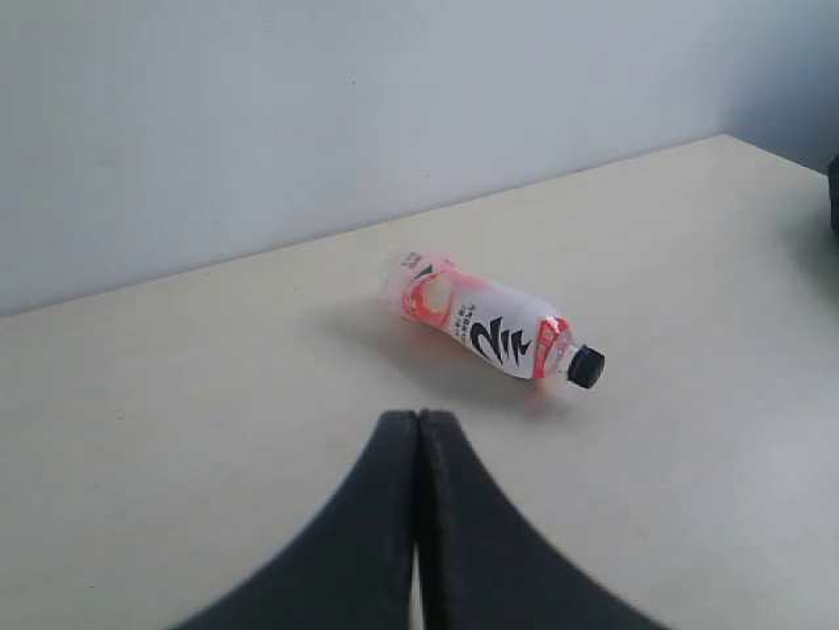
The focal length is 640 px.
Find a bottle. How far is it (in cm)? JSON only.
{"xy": [507, 327], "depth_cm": 50.6}
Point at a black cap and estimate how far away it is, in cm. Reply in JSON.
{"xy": [586, 364], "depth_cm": 49.9}
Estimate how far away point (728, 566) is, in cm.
40.6
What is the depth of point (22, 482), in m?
0.44
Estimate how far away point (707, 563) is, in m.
0.41
